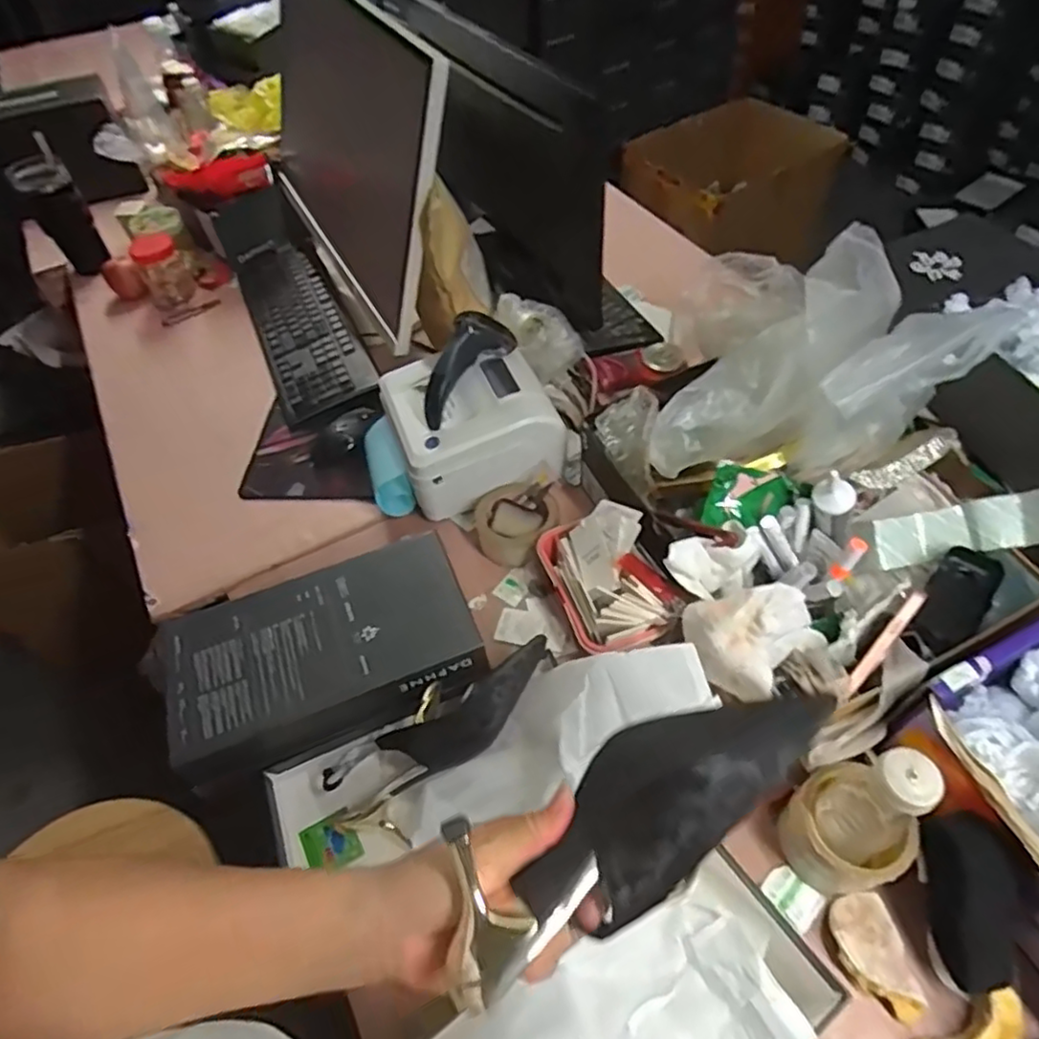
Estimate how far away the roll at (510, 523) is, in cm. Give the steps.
Edge pixels: (515, 483), (515, 568)
Physical size ≈ 10.3 cm
Size in pixels = 568 − 483 = 85 px
Focal length ≈ 660 px
Depth = focal length × physical size ÷ size in pixels = 660 × 10.3 ÷ 85 = 80.0 cm
